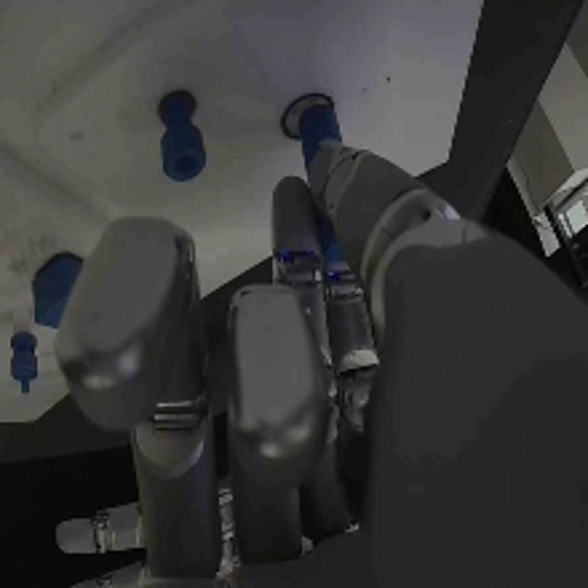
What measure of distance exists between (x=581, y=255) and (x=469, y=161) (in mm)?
1527

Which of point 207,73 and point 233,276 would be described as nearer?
point 207,73

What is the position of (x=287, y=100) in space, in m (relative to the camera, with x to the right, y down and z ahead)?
(-0.005, -0.058, 0.131)

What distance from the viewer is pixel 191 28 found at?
0.307ft

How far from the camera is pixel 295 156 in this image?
0.162 meters

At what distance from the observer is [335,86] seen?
134 millimetres

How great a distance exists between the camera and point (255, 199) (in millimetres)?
181

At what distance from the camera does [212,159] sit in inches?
5.62

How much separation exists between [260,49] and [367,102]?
61mm

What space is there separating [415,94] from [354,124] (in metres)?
0.034

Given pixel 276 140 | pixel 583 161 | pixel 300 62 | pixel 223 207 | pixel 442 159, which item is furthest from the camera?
pixel 583 161

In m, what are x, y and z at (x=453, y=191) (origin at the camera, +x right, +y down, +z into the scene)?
(0.137, -0.075, 0.289)

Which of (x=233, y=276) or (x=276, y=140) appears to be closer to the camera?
(x=276, y=140)

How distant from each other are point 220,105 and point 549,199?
1.519 metres

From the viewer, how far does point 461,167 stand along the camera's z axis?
25.3cm

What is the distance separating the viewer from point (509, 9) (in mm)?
127

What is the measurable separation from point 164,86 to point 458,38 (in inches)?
4.83

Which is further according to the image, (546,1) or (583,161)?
(583,161)

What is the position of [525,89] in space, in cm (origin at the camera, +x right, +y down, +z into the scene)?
(14.6, -11.5, 19.0)

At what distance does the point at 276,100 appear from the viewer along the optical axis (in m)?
0.129

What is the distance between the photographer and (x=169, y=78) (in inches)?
4.12

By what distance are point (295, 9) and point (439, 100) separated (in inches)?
4.12

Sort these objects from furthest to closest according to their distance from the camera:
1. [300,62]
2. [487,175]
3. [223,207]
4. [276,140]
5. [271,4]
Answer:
[487,175], [223,207], [276,140], [300,62], [271,4]
